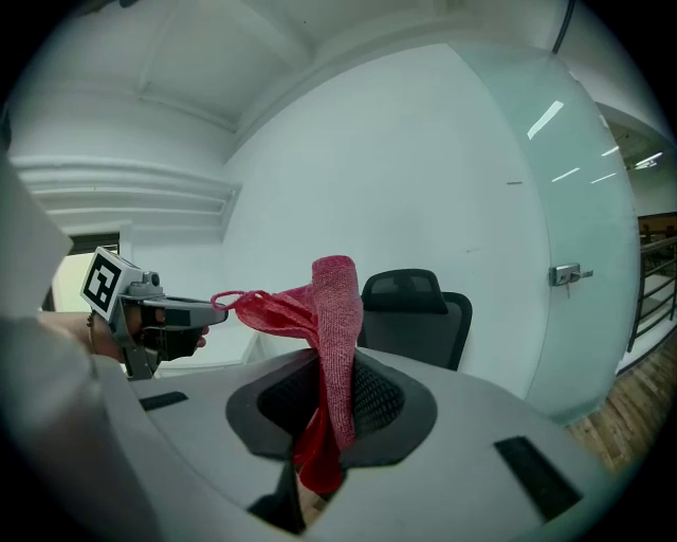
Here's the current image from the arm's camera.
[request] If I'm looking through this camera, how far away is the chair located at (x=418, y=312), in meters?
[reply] Roughly 0.608 meters from the viewpoint.
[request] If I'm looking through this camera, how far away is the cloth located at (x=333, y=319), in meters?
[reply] Roughly 0.088 meters from the viewpoint.
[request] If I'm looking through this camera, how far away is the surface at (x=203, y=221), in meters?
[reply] Roughly 1.395 meters from the viewpoint.
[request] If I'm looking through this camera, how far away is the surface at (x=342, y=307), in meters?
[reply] Roughly 0.091 meters from the viewpoint.
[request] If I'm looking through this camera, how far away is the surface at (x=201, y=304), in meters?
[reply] Roughly 0.167 meters from the viewpoint.
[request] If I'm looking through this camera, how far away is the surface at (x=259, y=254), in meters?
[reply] Roughly 1.233 meters from the viewpoint.
